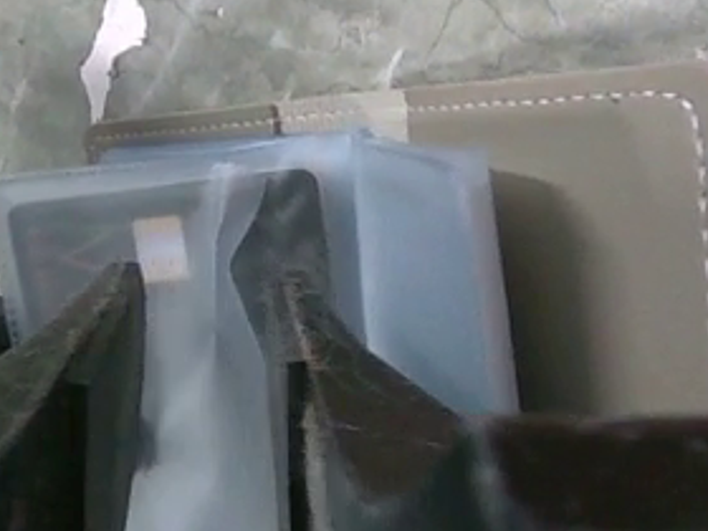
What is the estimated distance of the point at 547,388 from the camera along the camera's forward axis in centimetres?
13.8

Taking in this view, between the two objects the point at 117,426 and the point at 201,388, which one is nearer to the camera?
the point at 117,426

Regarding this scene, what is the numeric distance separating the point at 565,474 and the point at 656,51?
112 mm

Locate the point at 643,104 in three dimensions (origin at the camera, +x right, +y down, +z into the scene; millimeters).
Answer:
(34, -19, 121)

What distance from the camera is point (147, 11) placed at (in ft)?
0.661

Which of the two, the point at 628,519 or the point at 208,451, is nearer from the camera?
the point at 628,519

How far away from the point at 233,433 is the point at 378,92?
0.060 meters

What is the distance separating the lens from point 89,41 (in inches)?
8.52

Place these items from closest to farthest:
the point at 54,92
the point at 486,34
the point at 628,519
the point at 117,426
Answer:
the point at 628,519 < the point at 117,426 < the point at 486,34 < the point at 54,92

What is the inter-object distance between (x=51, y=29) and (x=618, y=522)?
0.712ft

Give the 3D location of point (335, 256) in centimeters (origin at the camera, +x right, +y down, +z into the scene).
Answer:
(-0.3, -0.2, 14.8)

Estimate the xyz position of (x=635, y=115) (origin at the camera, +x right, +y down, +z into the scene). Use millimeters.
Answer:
(33, -18, 121)

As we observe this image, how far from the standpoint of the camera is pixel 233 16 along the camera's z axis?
18.5cm

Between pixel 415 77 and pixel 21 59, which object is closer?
pixel 415 77

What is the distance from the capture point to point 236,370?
0.155 meters

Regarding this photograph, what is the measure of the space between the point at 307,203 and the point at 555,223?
0.038 meters

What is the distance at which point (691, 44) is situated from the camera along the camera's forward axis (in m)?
0.132

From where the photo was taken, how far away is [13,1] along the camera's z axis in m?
0.234

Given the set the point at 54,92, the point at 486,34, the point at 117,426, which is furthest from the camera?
the point at 54,92

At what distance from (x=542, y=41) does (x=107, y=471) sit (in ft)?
0.279

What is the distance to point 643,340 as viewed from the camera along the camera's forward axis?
0.128 m

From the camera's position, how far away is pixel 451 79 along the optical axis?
0.157m

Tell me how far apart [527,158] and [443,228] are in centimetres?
1.4
